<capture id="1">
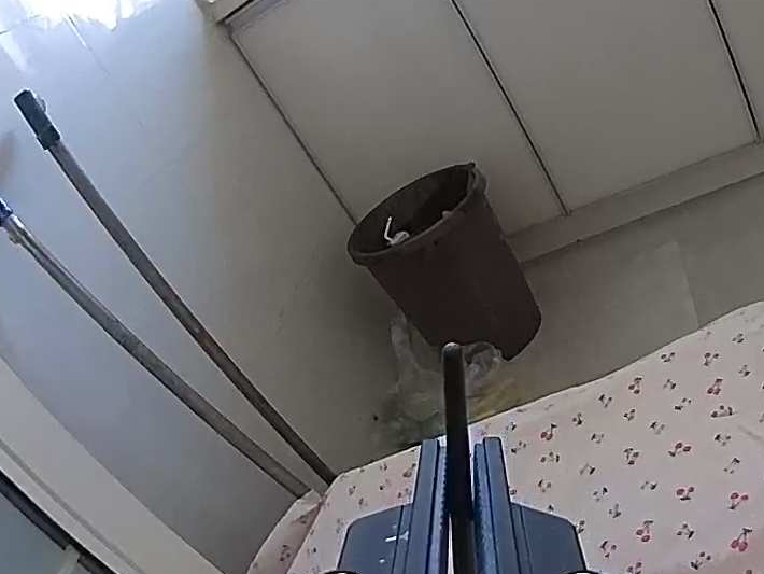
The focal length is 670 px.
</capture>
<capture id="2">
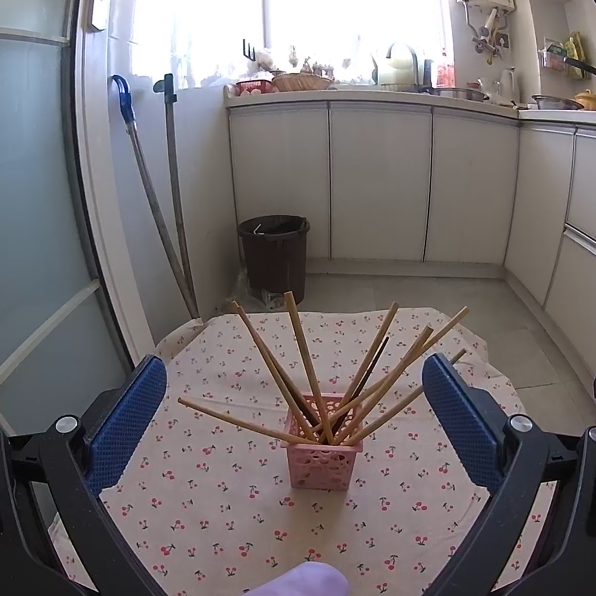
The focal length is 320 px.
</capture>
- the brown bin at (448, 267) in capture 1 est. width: 21.8 centimetres.
